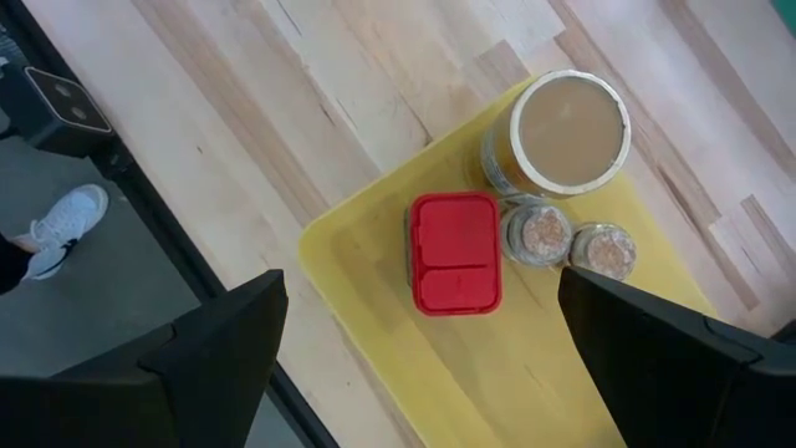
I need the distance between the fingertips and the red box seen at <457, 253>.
Roughly 0.108 metres.
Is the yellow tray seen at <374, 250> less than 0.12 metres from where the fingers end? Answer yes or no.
No.
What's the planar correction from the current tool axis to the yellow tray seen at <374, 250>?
0.026 metres left, 0.068 metres down.
